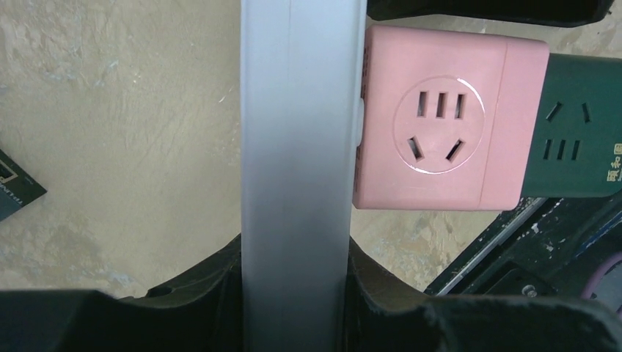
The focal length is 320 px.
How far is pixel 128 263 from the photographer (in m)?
0.280

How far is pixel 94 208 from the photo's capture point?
0.256 meters

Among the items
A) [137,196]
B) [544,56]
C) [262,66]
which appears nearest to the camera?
[262,66]

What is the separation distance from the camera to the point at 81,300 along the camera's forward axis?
0.033 m

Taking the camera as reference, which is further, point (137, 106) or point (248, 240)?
point (137, 106)

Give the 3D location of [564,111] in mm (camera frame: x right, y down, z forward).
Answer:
(90, -24, 112)

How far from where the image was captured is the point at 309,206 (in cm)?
8.2

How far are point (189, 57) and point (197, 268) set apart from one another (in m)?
0.172

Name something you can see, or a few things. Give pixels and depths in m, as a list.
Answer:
- white power strip [300, 147]: 0.079 m
- dark green cube [579, 138]: 0.116 m
- pink cube plug [440, 125]: 0.099 m

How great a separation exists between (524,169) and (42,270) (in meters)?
0.368

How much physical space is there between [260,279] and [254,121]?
0.139ft

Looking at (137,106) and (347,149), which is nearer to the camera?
(347,149)

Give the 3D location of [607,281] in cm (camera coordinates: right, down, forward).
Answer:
(29.9, 10.6, 31.9)

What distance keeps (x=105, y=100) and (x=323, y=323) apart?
0.224m

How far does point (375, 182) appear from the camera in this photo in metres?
0.101

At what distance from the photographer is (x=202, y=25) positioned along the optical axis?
206mm

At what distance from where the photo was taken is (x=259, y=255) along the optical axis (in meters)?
0.084

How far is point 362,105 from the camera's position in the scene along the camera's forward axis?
0.093m
